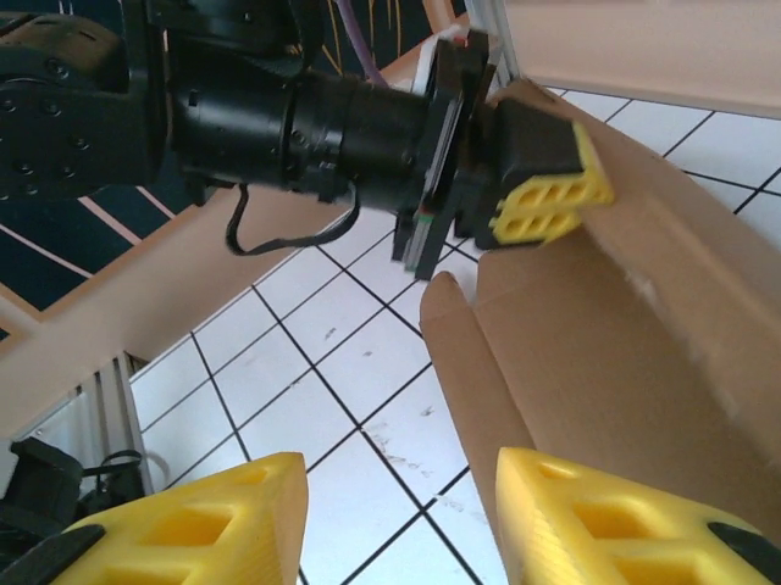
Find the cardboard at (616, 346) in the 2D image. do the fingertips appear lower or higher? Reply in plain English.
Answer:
In the 2D image, the fingertips appear lower than the cardboard at (616, 346).
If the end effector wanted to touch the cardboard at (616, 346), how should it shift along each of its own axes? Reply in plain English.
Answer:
It's 0.167 meters to the right, 0.121 meters down and 0.238 meters forward in the gripper's frame.
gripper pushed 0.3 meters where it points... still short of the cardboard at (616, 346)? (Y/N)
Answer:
N
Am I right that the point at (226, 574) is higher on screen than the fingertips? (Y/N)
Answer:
N.
